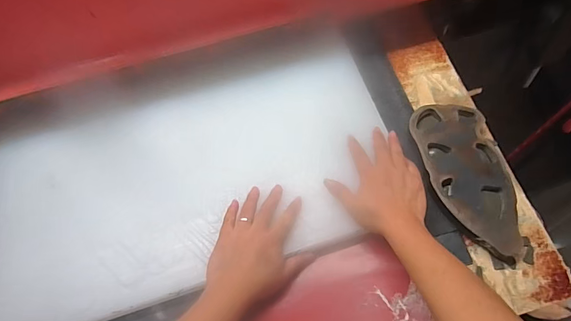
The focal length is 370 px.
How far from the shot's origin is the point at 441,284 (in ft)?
1.124

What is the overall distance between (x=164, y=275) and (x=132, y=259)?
52mm

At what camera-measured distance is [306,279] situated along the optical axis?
1.554 ft

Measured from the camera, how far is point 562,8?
0.613 m

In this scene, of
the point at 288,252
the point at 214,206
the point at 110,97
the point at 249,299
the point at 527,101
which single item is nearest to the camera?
the point at 249,299

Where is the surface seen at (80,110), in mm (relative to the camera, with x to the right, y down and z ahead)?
(-309, -73, 614)

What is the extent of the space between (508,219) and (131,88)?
1.932ft

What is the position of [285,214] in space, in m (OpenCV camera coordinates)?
(0.002, 0.074, 0.497)

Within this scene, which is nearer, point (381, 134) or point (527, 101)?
point (381, 134)

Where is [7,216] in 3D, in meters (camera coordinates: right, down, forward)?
(-0.404, 0.086, 0.587)

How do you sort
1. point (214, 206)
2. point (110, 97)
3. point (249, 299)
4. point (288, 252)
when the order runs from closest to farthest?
1. point (249, 299)
2. point (288, 252)
3. point (214, 206)
4. point (110, 97)

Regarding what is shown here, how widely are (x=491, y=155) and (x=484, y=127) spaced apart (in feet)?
0.176

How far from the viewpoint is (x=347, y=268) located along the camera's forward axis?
1.541ft

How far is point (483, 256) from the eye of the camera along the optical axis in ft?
1.520

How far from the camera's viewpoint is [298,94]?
1.926 ft

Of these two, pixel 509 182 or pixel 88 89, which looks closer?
pixel 509 182

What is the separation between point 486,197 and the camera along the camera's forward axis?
48.2cm

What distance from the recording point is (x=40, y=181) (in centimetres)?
59.9

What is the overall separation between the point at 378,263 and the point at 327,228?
0.083 metres

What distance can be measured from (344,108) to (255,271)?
0.276 metres

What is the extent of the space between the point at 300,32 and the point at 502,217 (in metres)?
0.402

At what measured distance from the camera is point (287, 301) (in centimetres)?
46.1

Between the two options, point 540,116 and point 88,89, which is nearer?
point 88,89
